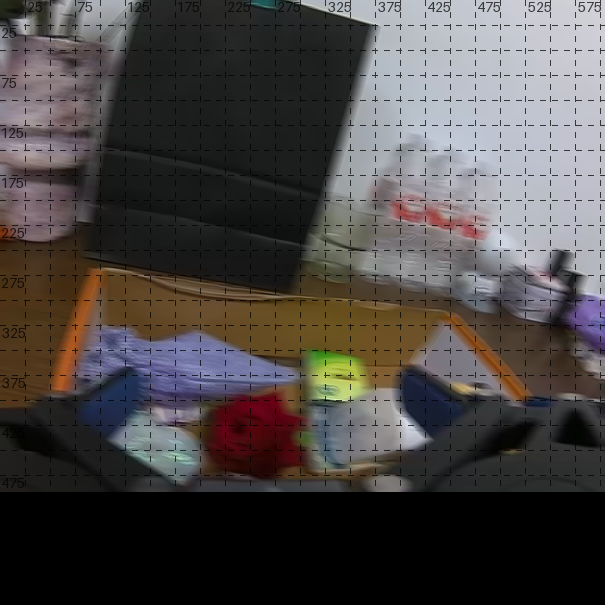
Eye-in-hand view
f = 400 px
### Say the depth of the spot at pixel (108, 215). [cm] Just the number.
40.4

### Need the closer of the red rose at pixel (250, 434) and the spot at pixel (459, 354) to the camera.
red rose at pixel (250, 434)

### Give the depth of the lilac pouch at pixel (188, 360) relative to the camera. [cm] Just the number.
21.8

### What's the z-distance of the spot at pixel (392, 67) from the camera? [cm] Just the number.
52.1

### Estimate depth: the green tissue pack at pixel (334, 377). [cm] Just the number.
31.8

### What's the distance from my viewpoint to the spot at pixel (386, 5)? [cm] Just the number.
48.2

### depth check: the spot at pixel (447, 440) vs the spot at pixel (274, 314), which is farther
spot at pixel (274, 314)

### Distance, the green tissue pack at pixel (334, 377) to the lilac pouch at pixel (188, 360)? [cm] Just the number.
14.2

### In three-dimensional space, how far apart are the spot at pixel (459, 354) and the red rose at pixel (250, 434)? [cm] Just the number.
23.2

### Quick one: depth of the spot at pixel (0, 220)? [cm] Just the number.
39.0

